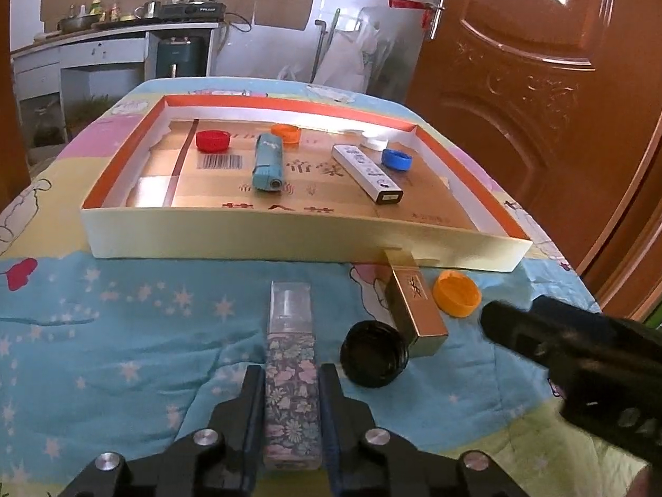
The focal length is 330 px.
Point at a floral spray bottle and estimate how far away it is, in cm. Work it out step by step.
Location: (292, 370)
Endpoints: (265, 376), (317, 376)
Size in the image = 317 - 265 = 52 px
Real size: about 1.8 cm
Depth = focal length * real size / size in the image = 330 * 1.8 / 52 = 11.4 cm
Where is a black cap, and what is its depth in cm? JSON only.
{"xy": [374, 354], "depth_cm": 13.9}
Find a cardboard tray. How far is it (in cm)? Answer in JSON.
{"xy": [296, 243], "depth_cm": 17.2}
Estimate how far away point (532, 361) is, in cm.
10.3
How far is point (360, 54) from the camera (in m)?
1.121
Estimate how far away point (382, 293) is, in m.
0.174
